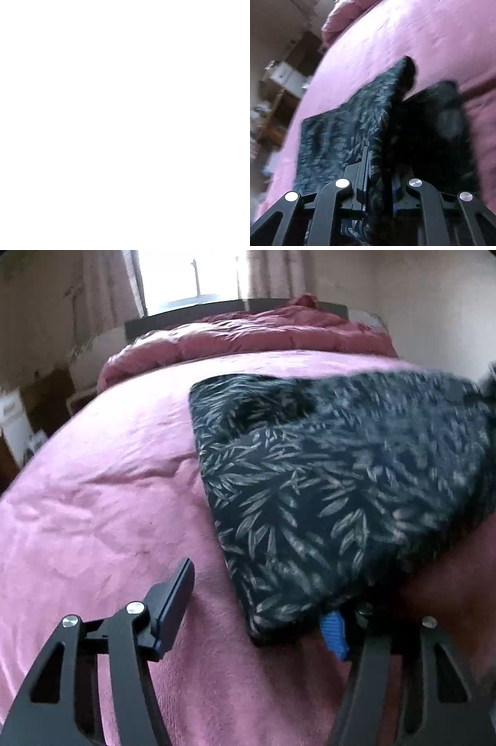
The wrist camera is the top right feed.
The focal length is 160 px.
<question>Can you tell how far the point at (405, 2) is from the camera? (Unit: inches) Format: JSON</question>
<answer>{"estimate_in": 17.8}</answer>
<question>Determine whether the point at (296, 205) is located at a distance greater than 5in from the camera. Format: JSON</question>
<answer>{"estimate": false}</answer>
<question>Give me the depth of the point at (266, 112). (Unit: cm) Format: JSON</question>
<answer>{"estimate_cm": 134.4}</answer>
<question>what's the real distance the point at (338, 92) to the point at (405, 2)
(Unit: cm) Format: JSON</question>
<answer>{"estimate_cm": 38.6}</answer>
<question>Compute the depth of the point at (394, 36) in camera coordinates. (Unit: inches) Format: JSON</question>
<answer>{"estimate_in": 13.7}</answer>
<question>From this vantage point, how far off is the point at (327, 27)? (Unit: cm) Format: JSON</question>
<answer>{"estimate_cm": 103.1}</answer>
